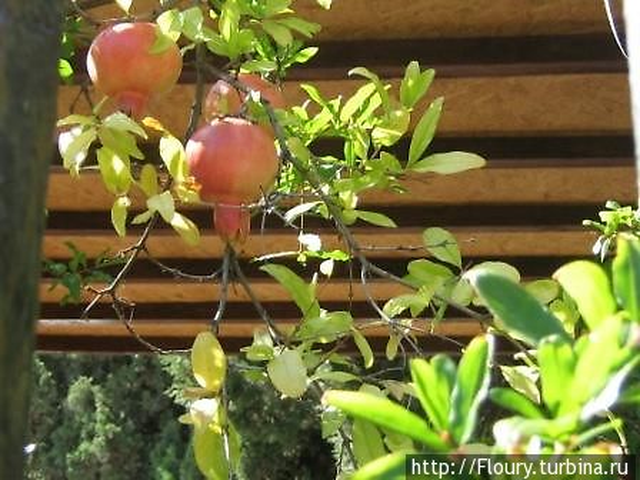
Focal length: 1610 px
the red pomegranate seen at (232, 170) how wide
(A) 0.20 metres
(B) 0.04 metres
(C) 0.12 metres
(D) 0.07 metres
D

the yellow-green leaf seen at (209, 362) how wide
(A) 0.05 metres
(B) 0.03 metres
B

I'd like the real length of the red pomegranate seen at (232, 170), please.
(A) 0.11 metres
(B) 0.19 metres
A

Need to know how long the green leaf seen at (385, 416) is before moving on.
(A) 0.07 metres
(B) 0.16 metres
A

distance the green leaf seen at (385, 416) and the yellow-green leaf seen at (209, 362)
(A) 0.07 metres
(B) 0.14 metres
(C) 0.25 metres
(D) 0.47 metres
D

The yellow-green leaf seen at (209, 362) length?
(A) 0.05 metres
(B) 0.10 metres
A

